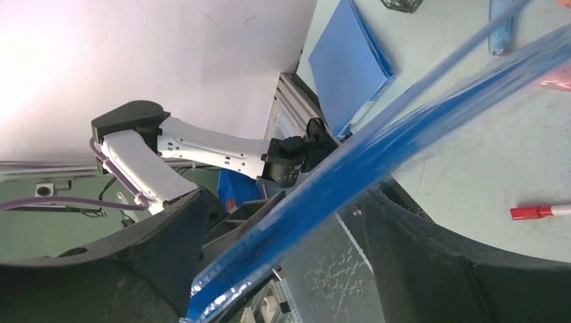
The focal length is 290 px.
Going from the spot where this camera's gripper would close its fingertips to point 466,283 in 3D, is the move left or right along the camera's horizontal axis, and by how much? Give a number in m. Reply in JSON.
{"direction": "right", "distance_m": 0.041}

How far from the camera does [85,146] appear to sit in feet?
2.393

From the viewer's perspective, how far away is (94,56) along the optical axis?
606mm

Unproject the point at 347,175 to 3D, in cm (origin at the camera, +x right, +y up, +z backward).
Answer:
(2.2, -0.5, -10.6)

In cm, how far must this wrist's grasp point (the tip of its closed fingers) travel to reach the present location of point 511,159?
29.2

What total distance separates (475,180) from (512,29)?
0.547 ft

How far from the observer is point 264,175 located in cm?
53.3

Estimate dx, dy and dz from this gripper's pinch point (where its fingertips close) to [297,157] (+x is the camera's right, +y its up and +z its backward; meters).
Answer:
(0.018, 0.024, -0.374)

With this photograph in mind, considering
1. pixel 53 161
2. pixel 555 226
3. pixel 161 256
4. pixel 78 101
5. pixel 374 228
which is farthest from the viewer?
pixel 53 161

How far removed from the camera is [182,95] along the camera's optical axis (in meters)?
0.736

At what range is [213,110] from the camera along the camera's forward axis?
795 mm

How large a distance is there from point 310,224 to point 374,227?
0.034 meters

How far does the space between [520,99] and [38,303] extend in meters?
0.390

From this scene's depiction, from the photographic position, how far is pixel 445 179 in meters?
0.380

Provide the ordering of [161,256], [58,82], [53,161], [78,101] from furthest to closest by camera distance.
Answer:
[53,161], [78,101], [58,82], [161,256]

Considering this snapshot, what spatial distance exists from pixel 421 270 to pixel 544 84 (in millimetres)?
303

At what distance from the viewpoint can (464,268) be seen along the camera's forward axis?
0.212 ft

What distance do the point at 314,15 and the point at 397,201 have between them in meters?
0.441

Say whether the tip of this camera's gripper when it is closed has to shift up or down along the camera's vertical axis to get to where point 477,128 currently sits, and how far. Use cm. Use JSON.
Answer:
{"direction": "up", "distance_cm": 5.7}

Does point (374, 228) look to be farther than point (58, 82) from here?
No

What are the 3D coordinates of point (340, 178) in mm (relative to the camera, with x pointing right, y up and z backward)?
(19, -6, -107)

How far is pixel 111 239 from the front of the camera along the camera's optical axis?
3.35 inches

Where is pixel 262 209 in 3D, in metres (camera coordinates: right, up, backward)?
(-0.022, -0.040, -0.244)

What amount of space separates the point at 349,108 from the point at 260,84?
360 millimetres

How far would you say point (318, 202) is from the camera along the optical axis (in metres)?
0.111

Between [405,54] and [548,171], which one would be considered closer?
[548,171]

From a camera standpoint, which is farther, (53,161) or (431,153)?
(53,161)
